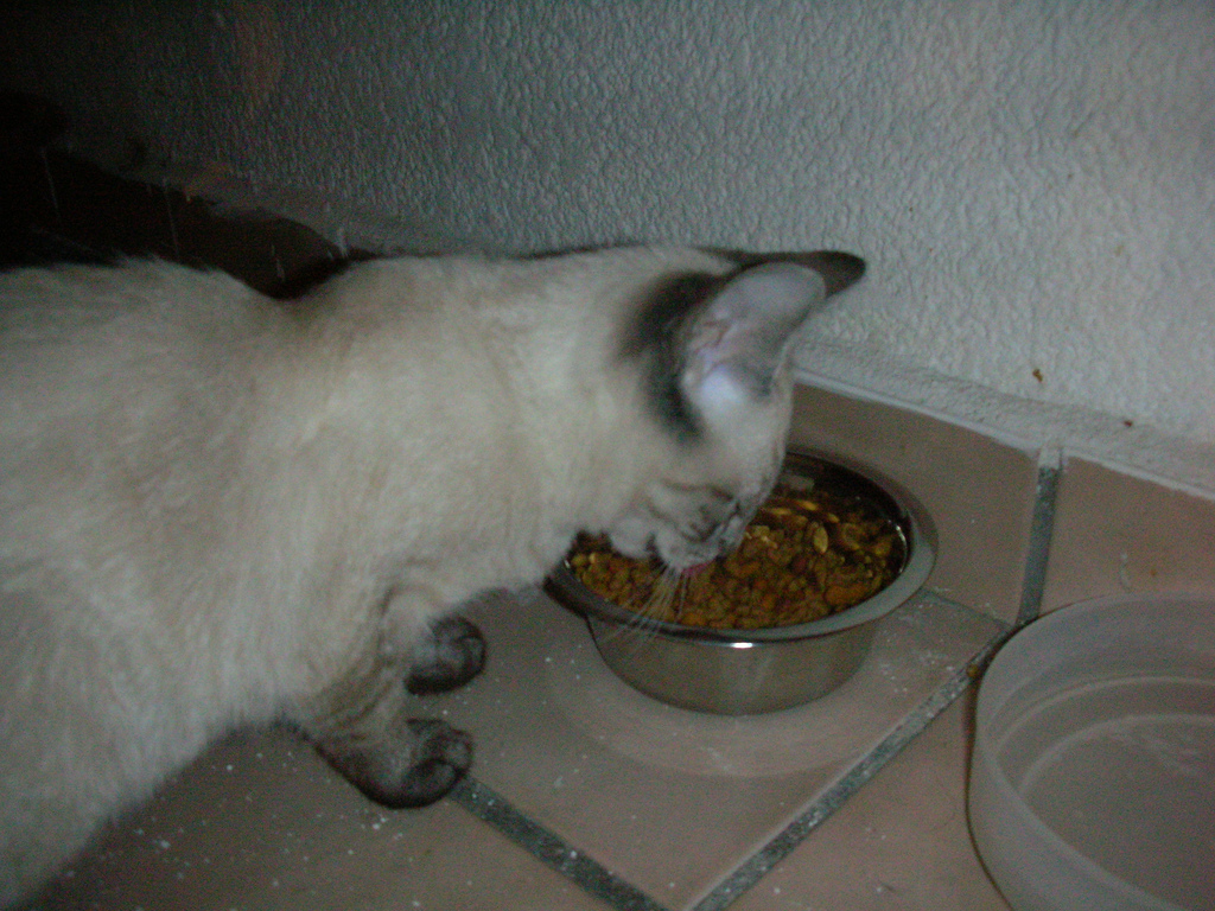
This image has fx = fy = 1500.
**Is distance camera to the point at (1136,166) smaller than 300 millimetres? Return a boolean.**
False

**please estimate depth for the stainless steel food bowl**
531 millimetres.

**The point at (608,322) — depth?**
About 514 millimetres.

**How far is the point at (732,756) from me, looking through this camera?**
Approximately 542 millimetres.

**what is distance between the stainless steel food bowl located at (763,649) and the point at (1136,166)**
Roughly 209 millimetres.

